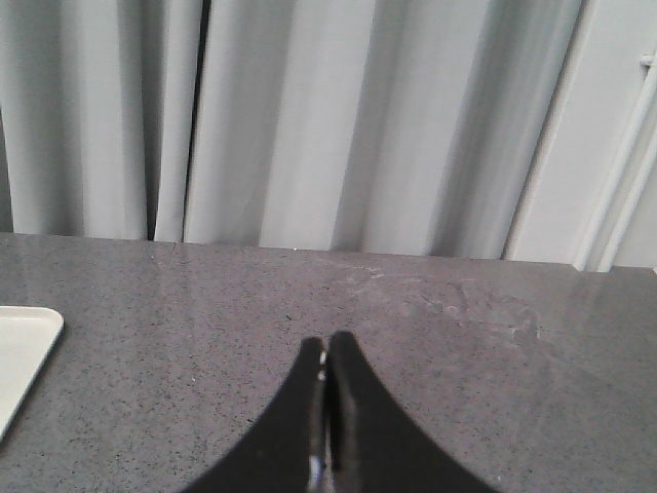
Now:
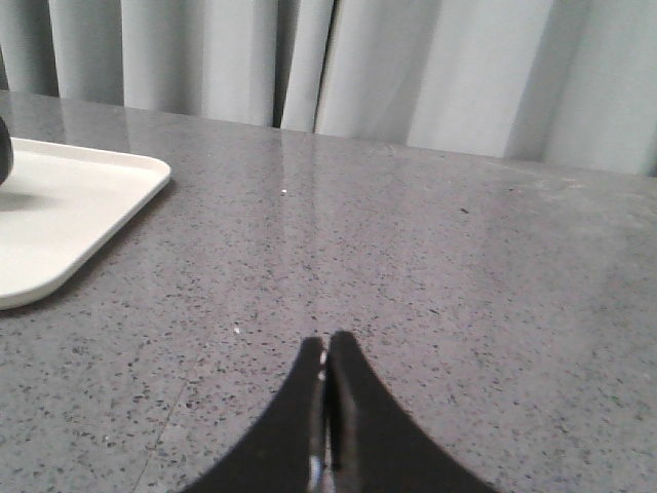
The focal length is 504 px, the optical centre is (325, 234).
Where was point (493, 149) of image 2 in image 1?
[322, 245]
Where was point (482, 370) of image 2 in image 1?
hidden
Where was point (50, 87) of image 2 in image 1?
out of view
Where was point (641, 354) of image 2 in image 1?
hidden
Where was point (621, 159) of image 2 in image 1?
[413, 245]
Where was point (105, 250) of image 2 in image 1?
[20, 406]
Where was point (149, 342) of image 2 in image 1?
[61, 481]
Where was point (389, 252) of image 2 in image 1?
[228, 370]
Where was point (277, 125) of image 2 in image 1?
[151, 238]
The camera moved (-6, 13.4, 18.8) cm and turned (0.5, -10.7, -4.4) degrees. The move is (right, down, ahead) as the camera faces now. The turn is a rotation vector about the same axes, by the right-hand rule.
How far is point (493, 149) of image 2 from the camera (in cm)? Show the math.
Match in image 1: (322, 245)
Lens distortion: small
Corrected for the turn = (322, 245) rotated by (-0.5, 10.7, 4.4) degrees = (416, 253)
Shift in y = 253 − 149 = 104 px
Pixels from centre = 253 − 234 = 19 px
Depth = (focal length × move down − pixels from centre × move ahead) / shift = (504 × 13.4 − 19 × 18.8) / 104 = (6753.6 − 357.2) / 104 = 6396.4 / 104 = 61.5 cm
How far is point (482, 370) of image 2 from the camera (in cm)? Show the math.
Match in image 1: hidden, so can't triangulate
Depth by eye ≈ 26.1 cm
